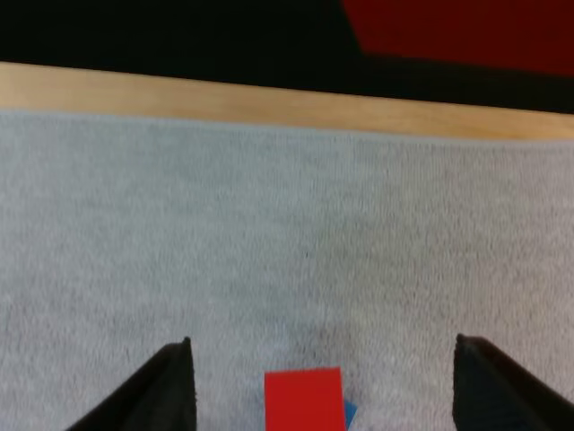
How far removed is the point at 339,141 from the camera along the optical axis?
415 mm

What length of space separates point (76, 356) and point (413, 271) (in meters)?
0.231

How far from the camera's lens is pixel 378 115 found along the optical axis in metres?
0.425

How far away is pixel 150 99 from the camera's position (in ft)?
1.416

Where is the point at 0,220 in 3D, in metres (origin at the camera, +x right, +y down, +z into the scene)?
(-0.209, -0.003, 0.393)

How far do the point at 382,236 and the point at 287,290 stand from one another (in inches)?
3.06

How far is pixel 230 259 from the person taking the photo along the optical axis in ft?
1.251

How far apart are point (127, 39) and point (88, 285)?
0.213 m

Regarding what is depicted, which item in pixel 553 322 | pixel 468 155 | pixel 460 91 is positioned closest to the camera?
pixel 553 322

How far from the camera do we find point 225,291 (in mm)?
373

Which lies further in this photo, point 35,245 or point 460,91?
point 460,91

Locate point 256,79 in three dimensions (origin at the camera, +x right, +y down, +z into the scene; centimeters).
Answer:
(-3.0, -11.7, 44.5)

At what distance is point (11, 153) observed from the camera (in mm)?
413

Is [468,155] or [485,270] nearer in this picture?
[485,270]

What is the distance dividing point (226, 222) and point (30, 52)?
0.230m

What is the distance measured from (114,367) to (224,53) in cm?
26.0

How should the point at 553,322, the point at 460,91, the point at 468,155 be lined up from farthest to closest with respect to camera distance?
the point at 460,91 → the point at 468,155 → the point at 553,322

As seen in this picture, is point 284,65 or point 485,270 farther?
point 284,65

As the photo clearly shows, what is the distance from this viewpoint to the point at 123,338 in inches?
14.25

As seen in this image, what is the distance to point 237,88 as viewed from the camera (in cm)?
43.6

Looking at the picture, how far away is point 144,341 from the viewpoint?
0.361 metres

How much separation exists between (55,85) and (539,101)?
0.382 m

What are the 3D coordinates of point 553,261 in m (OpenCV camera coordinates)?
(0.179, 0.026, 0.379)
